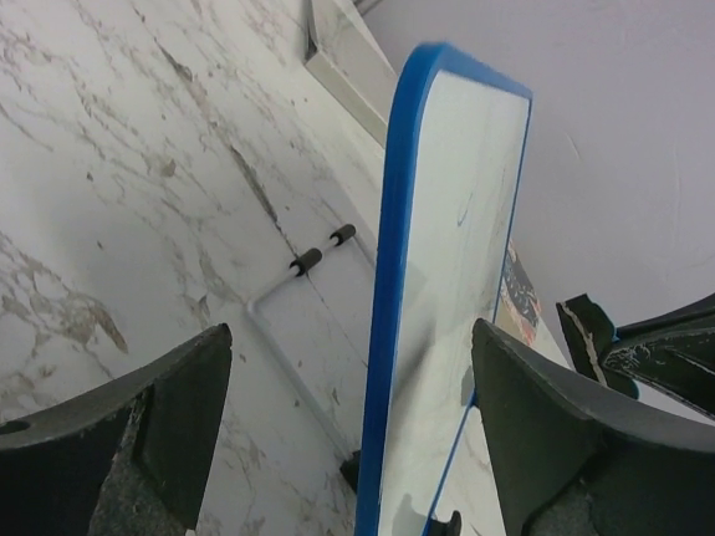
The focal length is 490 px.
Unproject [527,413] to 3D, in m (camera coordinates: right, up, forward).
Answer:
(0.035, -0.030, 0.101)

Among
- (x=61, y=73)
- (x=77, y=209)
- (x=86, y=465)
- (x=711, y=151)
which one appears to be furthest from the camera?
(x=711, y=151)

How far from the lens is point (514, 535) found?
0.351 ft

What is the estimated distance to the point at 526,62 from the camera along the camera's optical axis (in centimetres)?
72.6

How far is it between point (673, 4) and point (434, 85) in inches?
29.32

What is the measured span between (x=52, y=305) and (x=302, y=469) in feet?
0.423

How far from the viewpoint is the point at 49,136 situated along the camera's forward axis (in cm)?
19.9

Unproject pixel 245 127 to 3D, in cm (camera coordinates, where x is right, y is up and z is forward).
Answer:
(-7.5, 9.4, 32.5)

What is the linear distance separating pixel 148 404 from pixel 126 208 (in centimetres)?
14.9

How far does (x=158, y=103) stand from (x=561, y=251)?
69.4 cm

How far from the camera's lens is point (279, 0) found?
1.605 feet

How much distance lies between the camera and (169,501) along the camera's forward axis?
100mm

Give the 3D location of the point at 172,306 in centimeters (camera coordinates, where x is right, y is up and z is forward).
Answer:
(-8.0, -1.7, 21.0)

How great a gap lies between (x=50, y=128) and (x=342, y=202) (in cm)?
22.5

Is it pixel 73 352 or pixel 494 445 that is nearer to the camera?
pixel 494 445

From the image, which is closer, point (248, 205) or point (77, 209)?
point (77, 209)

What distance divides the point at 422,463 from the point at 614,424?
11.4 cm

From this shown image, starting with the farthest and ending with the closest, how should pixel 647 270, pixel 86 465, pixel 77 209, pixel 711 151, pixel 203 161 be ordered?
pixel 647 270 > pixel 711 151 > pixel 203 161 > pixel 77 209 > pixel 86 465

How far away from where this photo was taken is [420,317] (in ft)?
0.435

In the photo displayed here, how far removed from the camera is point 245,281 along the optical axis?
10.03 inches

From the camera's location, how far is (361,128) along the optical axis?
0.510 m

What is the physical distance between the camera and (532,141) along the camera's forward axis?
2.485ft
